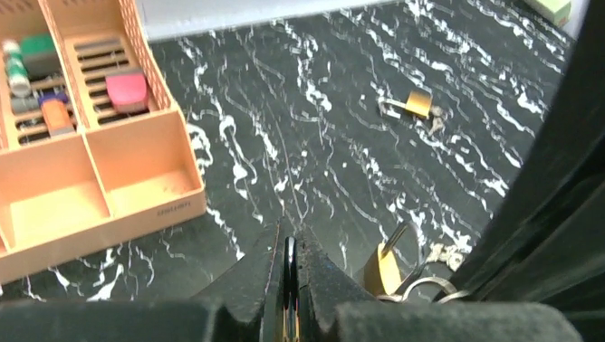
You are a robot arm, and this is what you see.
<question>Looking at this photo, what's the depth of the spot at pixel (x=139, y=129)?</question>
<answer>35.1 centimetres.</answer>
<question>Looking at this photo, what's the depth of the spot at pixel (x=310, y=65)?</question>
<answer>56.4 centimetres.</answer>
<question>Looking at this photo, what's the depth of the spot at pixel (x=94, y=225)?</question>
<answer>32.5 centimetres.</answer>
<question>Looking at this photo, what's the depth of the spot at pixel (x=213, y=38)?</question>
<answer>56.9 centimetres.</answer>
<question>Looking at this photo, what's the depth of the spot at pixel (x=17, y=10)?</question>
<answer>45.9 centimetres.</answer>
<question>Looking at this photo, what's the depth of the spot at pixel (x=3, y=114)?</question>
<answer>42.3 centimetres.</answer>
